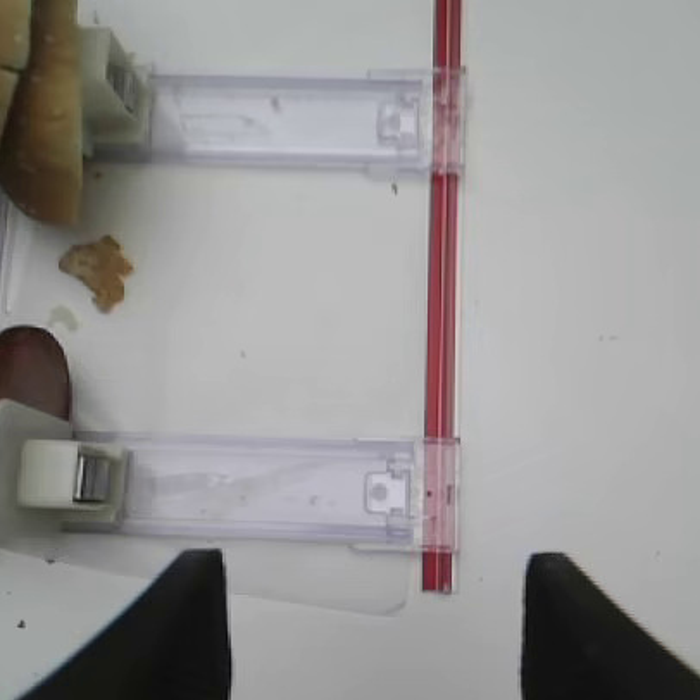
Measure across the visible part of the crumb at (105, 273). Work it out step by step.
Physical span ~ 2.4 cm
Edge pixels: (78, 245), (124, 292)
Apparent span = sqrt((124 - 78)**2 + (292 - 245)**2) = 66 px
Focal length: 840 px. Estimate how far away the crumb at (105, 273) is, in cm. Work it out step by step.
Depth = focal length * physical span / apparent span = 840 * 2.4 / 66 = 30.5 cm
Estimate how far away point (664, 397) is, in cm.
29.1
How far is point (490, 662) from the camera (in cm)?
27.7
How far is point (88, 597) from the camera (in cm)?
28.3
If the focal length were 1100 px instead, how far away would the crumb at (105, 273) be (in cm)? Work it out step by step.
Depth = focal length * physical span / apparent span = 1100 * 2.4 / 66 = 40.0 cm
